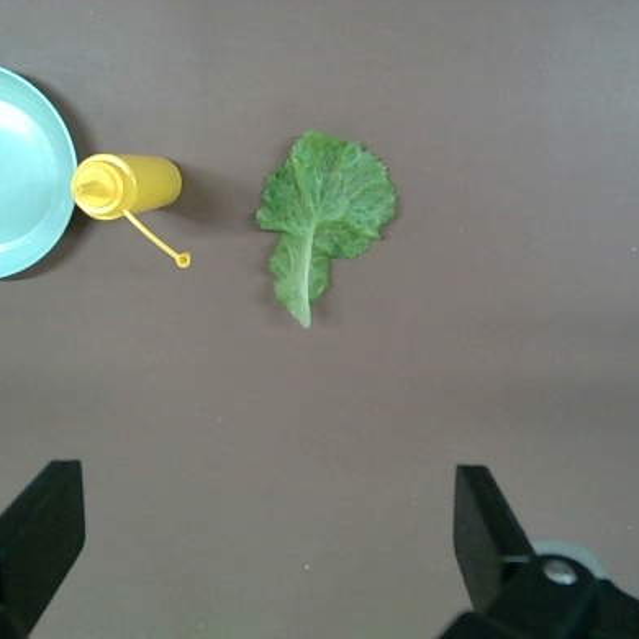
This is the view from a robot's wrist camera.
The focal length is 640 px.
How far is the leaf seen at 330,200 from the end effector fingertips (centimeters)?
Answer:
42.5 cm.
